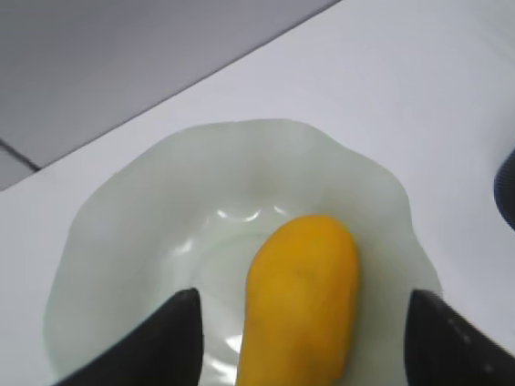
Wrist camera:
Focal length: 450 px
From the wrist camera view, is the plate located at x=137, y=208 on the gripper's left side?
(A) No
(B) Yes
B
Say whether the mango is less than 5 cm from the pincer tips.
(A) Yes
(B) No
B
